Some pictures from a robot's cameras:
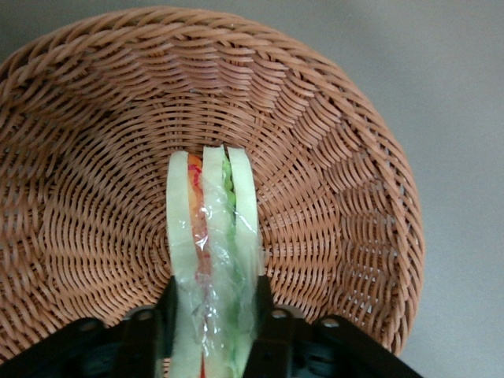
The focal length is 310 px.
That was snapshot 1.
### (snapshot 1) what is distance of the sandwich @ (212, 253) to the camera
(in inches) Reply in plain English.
That's 6.4 inches.

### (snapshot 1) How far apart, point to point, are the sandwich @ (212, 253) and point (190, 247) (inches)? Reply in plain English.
It comes to 0.5 inches.

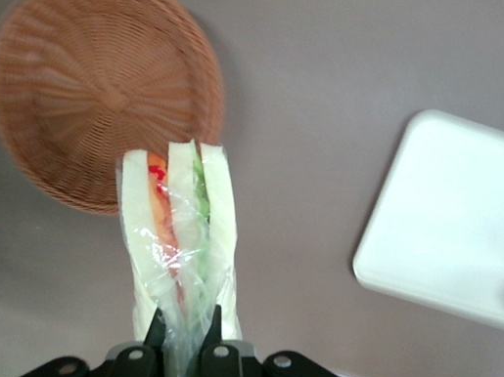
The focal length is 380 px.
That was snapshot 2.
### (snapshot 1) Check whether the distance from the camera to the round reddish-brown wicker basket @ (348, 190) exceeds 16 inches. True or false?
false

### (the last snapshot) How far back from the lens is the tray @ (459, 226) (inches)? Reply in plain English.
The depth is 22.4 inches.

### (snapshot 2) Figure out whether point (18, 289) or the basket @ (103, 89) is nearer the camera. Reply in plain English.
Closer: the basket @ (103, 89)

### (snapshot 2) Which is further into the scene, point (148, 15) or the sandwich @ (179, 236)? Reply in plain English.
point (148, 15)

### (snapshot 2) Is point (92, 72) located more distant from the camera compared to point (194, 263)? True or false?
true

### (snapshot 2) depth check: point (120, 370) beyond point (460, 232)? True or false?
false

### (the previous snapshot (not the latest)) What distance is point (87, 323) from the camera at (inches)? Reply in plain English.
The camera is 4.2 inches from point (87, 323).

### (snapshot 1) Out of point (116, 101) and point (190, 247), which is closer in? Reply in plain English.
Point (190, 247) is closest.

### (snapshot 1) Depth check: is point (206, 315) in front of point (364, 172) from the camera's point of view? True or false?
true

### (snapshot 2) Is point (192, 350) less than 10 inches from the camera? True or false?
true

